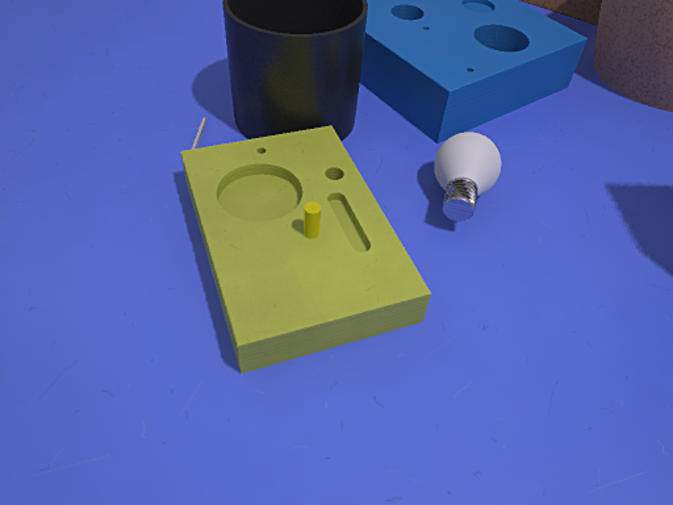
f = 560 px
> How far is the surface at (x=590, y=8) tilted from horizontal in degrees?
90
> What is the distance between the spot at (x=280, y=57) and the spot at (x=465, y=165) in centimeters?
11.3
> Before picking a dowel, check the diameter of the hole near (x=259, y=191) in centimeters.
4.4
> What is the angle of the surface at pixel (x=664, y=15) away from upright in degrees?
6
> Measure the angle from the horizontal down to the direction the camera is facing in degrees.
48
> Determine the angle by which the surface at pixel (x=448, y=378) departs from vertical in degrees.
90
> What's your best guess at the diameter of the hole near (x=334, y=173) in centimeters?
1.0
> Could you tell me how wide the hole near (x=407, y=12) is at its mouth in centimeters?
2.4
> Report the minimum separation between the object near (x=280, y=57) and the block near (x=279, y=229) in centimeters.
0.6
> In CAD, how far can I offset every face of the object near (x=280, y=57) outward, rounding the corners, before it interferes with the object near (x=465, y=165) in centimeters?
6.1
